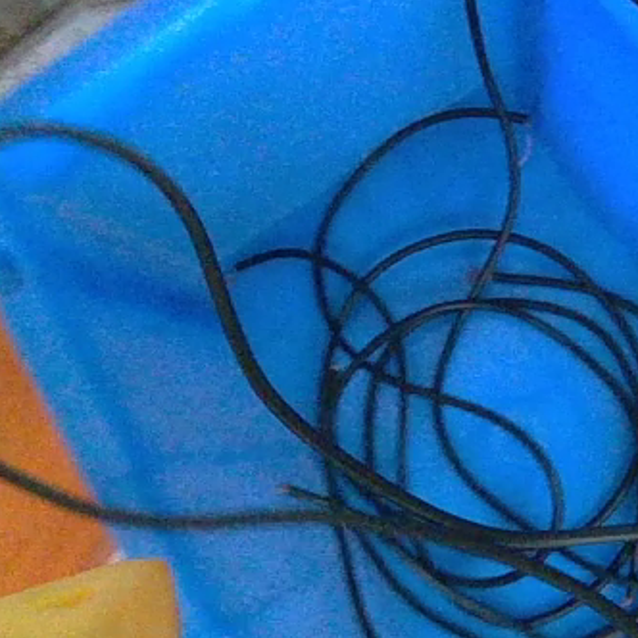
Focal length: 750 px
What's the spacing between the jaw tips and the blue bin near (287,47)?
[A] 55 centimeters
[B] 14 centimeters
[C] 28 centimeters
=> B
